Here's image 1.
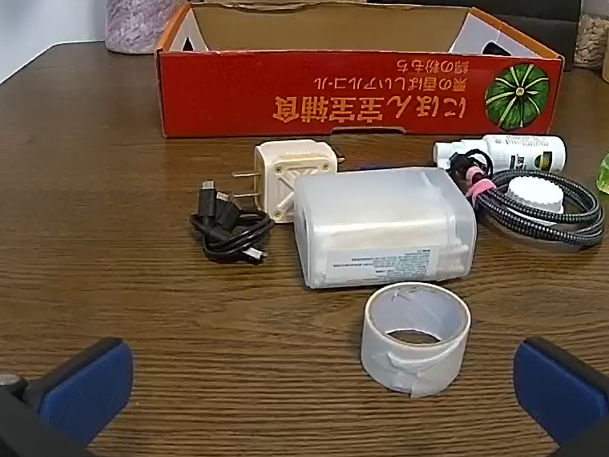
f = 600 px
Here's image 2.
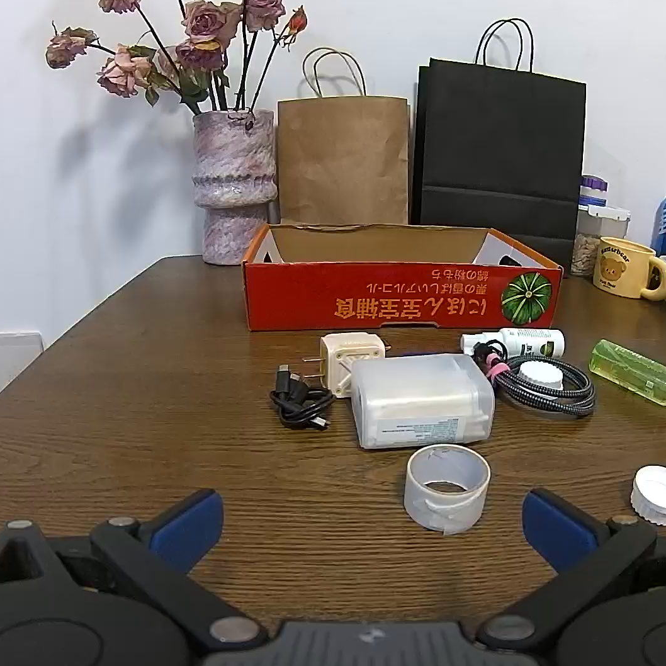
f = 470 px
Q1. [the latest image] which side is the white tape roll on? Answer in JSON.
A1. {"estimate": "right"}

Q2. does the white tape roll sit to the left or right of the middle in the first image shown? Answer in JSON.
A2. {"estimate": "right"}

